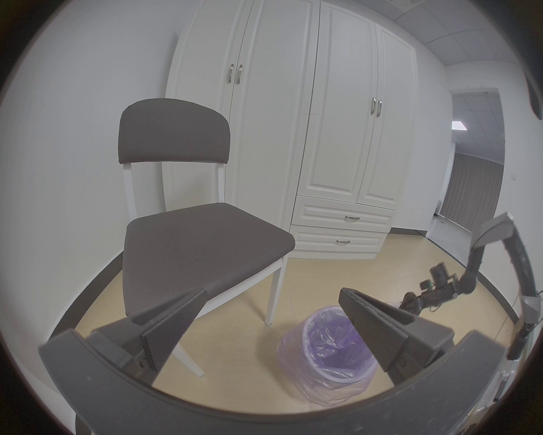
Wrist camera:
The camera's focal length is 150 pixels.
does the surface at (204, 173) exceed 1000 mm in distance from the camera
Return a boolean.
False
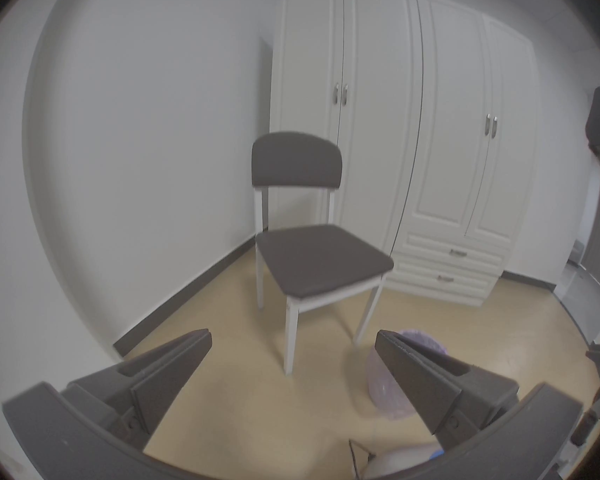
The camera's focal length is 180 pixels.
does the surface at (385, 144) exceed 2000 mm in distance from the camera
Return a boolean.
False
